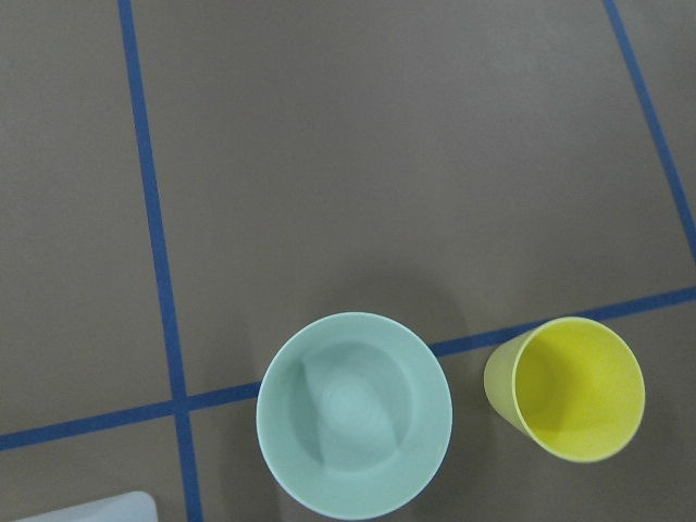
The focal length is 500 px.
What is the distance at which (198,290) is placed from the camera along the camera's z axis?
0.36 metres

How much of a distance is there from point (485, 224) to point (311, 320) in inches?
5.88

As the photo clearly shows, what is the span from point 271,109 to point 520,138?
196 mm

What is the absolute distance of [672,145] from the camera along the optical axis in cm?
40.2

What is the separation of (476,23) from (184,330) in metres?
0.33

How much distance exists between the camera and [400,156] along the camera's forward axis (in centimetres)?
38.8

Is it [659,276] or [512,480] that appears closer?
[512,480]

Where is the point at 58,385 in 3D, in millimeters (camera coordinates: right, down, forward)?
(-198, 83, 343)

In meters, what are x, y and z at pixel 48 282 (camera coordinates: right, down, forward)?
(-0.212, 0.013, 0.356)

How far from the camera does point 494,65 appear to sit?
16.00 inches

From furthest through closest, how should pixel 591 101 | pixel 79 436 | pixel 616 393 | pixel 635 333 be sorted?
pixel 591 101 > pixel 635 333 > pixel 79 436 > pixel 616 393

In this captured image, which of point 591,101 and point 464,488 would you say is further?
point 591,101

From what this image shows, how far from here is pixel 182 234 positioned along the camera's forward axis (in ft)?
1.21

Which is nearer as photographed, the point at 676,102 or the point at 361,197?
the point at 361,197

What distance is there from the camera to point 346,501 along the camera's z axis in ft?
1.03

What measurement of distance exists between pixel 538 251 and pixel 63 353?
0.35 metres

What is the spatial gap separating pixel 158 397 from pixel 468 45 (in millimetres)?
358

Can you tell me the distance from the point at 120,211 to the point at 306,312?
15.5 centimetres

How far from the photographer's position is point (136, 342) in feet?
1.16

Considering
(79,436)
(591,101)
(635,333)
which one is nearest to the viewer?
(79,436)

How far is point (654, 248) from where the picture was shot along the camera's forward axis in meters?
0.39

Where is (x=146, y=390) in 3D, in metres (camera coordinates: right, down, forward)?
(-0.138, 0.088, 0.346)

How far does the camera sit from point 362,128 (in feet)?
1.28
